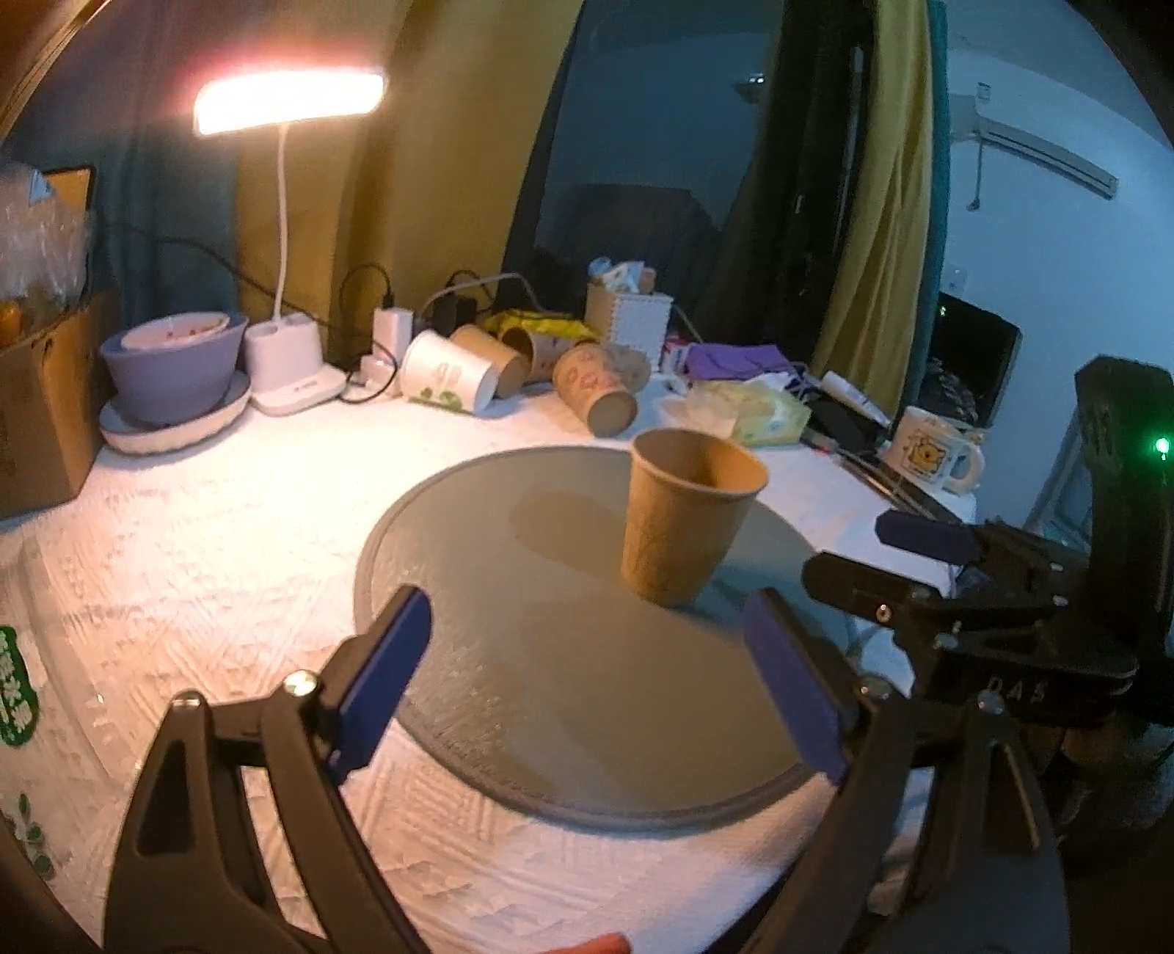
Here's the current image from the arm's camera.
Measured along its longest side, the brown paper cup is about 10 cm.
The span of the brown paper cup from edge to edge is 6 cm.
A straight line from the round grey mat @ x=469, y=660 to the brown paper cup @ x=686, y=517 would be 12 cm long.
